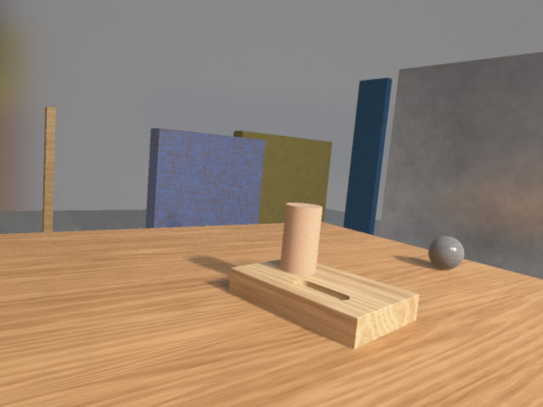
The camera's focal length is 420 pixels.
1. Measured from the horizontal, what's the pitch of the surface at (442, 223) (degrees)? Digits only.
90
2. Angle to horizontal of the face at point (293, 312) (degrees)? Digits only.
90
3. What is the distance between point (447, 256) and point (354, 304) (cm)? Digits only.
24.1
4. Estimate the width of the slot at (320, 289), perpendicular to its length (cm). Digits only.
1.6
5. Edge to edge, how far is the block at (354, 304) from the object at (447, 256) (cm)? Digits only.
17.0
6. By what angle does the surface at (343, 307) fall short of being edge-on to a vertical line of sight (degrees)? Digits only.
88
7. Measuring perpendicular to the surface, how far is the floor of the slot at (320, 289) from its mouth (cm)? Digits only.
0.5
